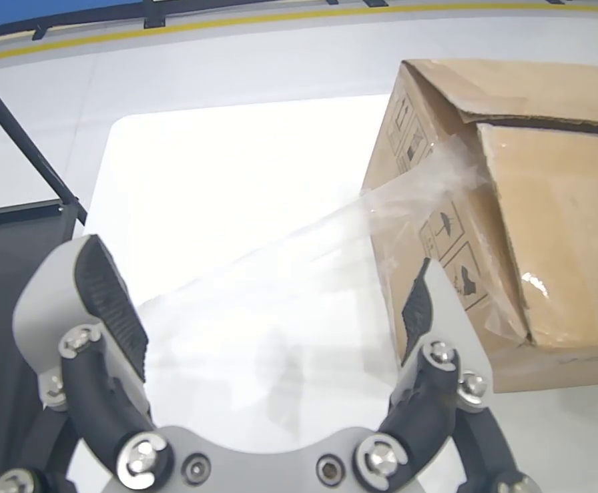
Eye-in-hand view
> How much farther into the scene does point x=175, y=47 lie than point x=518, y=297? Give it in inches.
58.1 inches.
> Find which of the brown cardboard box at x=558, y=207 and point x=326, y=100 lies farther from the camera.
Point x=326, y=100.
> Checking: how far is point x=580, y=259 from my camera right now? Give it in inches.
6.7 inches.
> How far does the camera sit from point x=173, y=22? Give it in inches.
72.0 inches.
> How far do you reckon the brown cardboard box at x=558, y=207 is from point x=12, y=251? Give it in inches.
30.7 inches.
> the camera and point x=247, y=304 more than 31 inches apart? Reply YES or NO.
NO.
